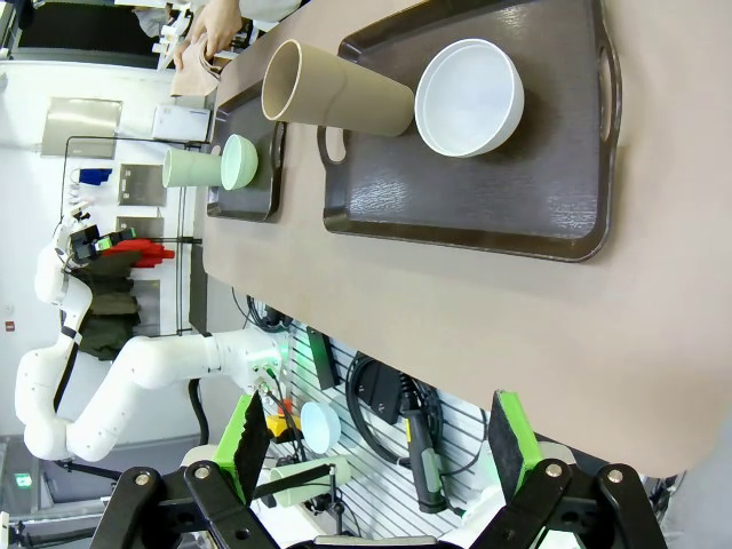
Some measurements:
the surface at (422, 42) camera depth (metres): 0.44
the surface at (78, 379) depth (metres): 3.60
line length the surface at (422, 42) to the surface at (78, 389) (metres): 4.70
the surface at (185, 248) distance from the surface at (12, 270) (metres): 1.98
